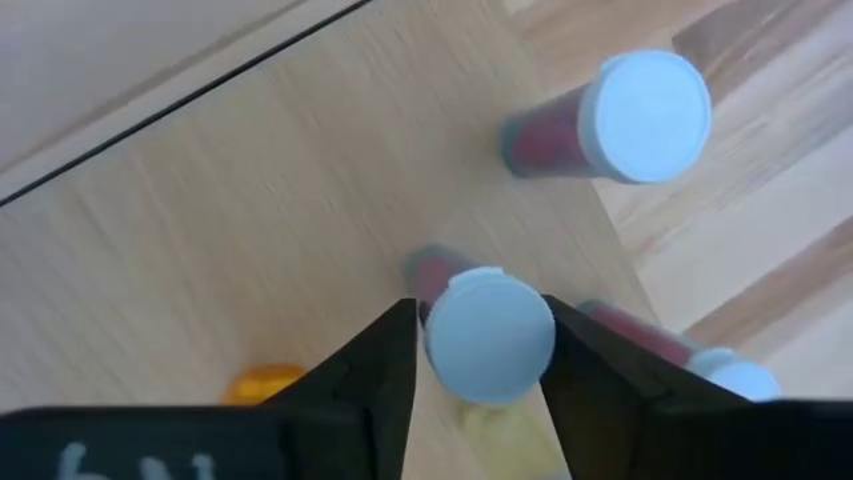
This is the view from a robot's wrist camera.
(1) Give me the fingertip distance to the white-capped red medicine bottle @ (487, 331). Answer in cm. Just the number.
Solution: 2.7
